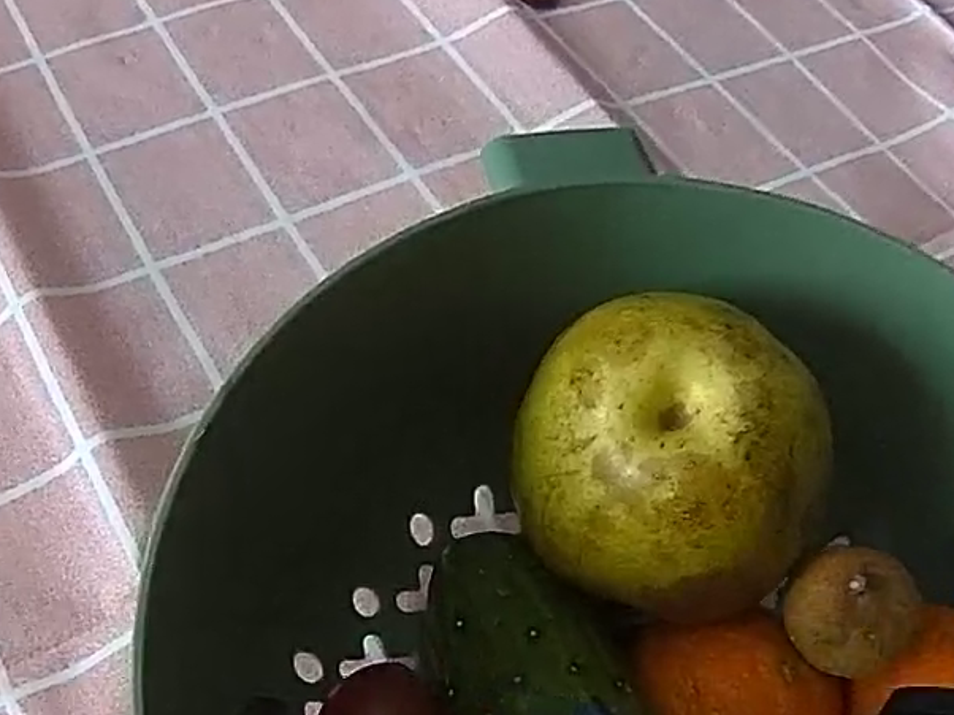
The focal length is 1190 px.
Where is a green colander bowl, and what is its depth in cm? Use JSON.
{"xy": [748, 241], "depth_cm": 22.8}
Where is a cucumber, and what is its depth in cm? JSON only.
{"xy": [534, 701], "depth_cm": 20.4}
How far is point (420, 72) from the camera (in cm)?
34.8
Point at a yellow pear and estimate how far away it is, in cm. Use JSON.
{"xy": [669, 455], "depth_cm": 19.8}
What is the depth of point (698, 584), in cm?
20.6
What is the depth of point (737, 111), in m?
0.36
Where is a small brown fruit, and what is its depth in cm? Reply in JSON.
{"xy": [854, 609], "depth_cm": 20.9}
